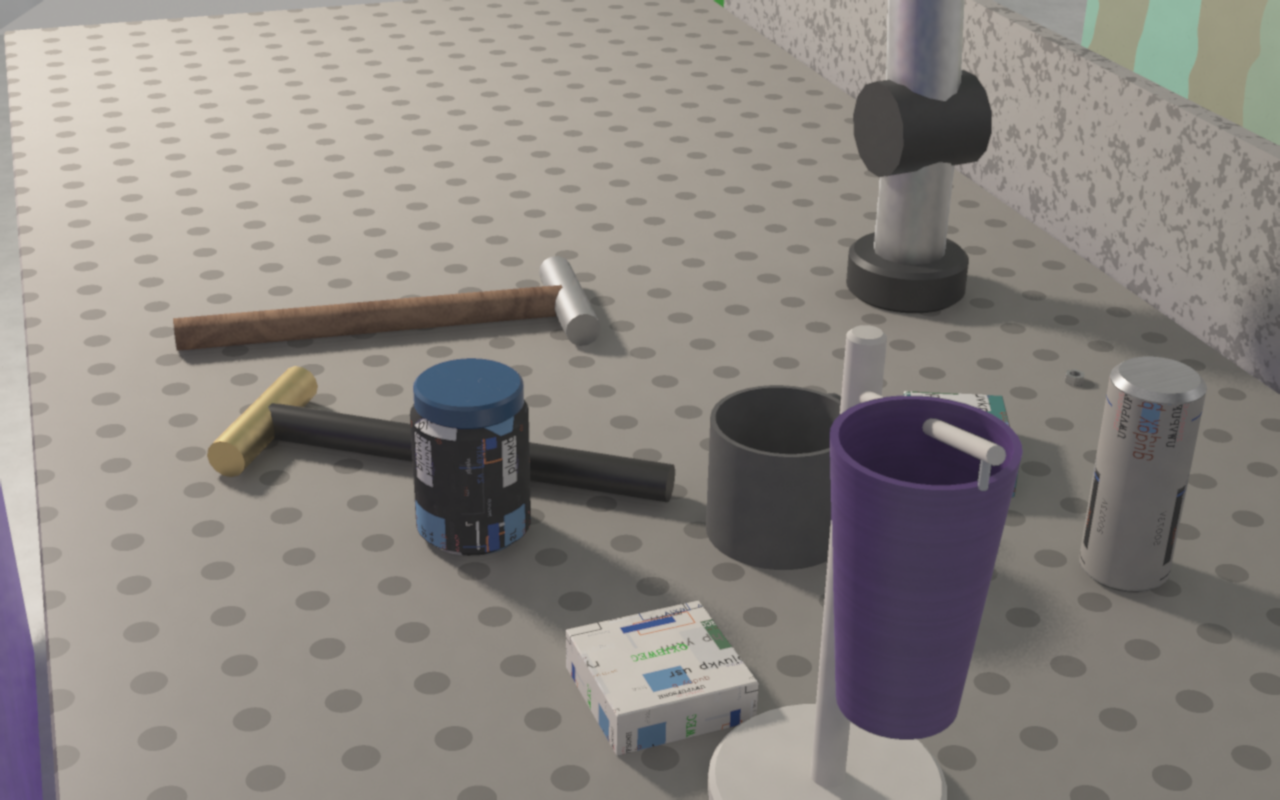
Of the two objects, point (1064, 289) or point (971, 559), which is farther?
point (1064, 289)

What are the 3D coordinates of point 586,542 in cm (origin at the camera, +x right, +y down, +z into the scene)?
(-3.3, 8.8, 102.7)

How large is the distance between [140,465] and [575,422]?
292 mm

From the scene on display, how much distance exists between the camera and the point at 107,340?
1.260 metres

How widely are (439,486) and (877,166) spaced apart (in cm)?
48.6

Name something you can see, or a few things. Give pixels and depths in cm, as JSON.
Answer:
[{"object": "box", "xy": [660, 677], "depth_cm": 86.8}]

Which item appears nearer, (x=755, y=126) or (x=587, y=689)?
(x=587, y=689)

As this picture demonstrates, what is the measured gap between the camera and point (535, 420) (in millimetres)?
1161

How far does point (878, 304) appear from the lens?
52.11 inches

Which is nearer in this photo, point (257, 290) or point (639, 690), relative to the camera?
point (639, 690)

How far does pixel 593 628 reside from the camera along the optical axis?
90.5cm

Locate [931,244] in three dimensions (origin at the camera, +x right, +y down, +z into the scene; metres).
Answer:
(0.230, -0.122, 1.315)

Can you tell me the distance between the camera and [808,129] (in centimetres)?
170.3

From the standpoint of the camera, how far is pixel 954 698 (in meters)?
0.619

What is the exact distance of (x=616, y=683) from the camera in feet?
2.833

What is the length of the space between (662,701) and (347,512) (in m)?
0.293

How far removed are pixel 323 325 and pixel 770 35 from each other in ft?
3.468

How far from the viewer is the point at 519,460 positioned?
994mm
